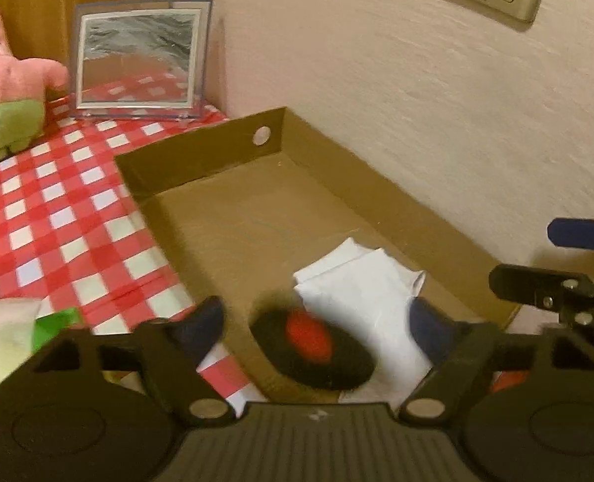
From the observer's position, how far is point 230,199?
381 mm

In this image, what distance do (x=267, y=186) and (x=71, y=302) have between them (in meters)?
0.236

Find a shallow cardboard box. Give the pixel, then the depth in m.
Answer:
[208,151], 0.386 m

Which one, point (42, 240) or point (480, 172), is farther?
point (42, 240)

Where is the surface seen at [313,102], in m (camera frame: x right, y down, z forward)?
(0.017, -0.149, 0.381)

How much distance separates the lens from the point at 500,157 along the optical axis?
0.242m

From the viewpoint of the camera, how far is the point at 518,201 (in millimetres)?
244

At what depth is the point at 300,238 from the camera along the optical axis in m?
0.355

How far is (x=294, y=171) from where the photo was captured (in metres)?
0.428

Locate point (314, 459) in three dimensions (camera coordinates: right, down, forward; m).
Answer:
(0.002, 0.034, 0.051)

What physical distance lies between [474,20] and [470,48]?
2.2cm

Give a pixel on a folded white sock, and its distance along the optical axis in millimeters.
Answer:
[367, 295], 277 millimeters

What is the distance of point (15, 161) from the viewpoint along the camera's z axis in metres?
0.389

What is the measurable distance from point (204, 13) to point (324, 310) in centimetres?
40.6

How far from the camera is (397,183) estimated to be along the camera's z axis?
33.6cm

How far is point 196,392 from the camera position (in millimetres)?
69

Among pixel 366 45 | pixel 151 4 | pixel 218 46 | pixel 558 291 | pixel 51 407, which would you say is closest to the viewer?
pixel 51 407

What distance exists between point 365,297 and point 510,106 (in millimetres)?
179

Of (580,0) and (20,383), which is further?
(580,0)
